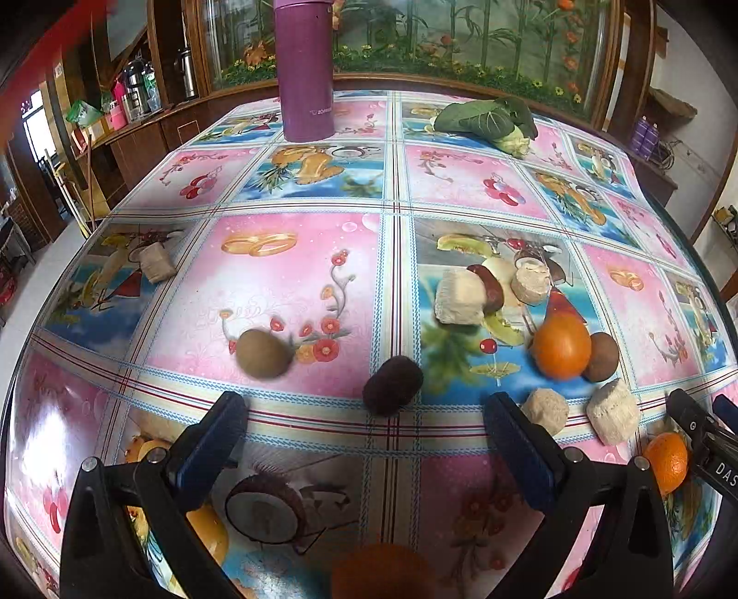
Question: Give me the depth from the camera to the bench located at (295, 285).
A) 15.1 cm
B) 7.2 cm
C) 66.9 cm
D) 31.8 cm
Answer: A)

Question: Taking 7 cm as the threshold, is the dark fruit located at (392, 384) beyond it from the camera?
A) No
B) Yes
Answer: B)

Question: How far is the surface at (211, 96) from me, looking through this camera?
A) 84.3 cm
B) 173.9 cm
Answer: A)

